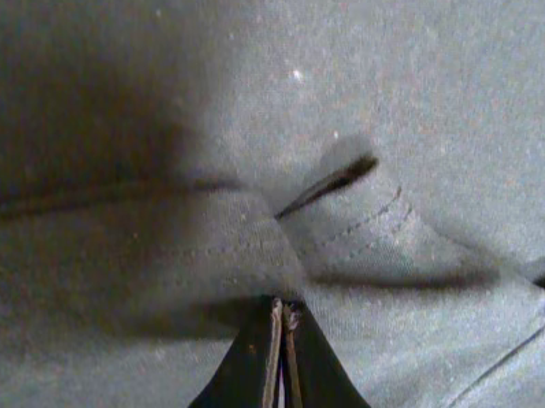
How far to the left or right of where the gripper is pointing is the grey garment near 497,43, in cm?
Right 6.2 centimetres.
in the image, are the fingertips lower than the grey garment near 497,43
Yes.
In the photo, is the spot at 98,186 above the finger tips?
Yes.
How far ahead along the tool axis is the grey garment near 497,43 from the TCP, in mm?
Roughly 58 millimetres.
